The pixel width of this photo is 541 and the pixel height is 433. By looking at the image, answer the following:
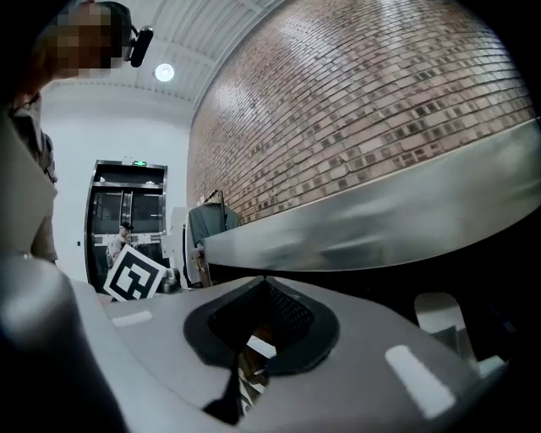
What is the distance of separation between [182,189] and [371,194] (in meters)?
3.742

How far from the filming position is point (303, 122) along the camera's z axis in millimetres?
681

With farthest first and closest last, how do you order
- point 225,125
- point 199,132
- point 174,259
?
point 199,132
point 174,259
point 225,125

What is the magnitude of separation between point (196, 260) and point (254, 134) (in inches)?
42.27

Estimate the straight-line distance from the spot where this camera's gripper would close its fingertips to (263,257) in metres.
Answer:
0.085

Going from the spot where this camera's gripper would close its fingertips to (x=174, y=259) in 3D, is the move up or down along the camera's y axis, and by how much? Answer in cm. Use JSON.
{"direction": "down", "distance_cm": 72.1}

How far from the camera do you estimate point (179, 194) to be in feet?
9.423

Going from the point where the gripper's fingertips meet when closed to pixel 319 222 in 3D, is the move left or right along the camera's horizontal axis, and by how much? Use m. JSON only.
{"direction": "right", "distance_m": 0.061}

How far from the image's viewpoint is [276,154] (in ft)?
2.760

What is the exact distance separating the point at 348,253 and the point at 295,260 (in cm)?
6.4

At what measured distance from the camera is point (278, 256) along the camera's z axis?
0.558 feet

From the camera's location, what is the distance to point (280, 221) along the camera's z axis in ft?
0.552

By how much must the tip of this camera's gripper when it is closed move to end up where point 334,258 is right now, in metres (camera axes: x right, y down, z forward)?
(0.075, -0.011, 0.013)

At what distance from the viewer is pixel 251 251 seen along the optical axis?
21.1 cm

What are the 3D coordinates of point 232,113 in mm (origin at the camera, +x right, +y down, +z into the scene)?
(-438, -1285, 1314)

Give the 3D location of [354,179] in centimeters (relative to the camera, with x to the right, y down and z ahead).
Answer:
(39.7, -17.2, 51.4)

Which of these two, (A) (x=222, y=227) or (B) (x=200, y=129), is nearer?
(A) (x=222, y=227)

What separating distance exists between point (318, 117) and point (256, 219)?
811 mm

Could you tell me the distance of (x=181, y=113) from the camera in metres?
3.144

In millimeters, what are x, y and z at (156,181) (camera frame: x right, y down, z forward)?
(-2823, -907, 2595)

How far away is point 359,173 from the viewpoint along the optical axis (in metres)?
0.496

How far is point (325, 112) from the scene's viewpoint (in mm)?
581

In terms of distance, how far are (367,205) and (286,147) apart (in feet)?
2.687

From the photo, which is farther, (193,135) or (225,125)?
(193,135)

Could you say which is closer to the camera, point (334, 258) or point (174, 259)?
point (334, 258)

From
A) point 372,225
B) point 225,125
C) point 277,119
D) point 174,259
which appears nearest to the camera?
point 372,225

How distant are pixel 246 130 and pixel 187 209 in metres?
1.811
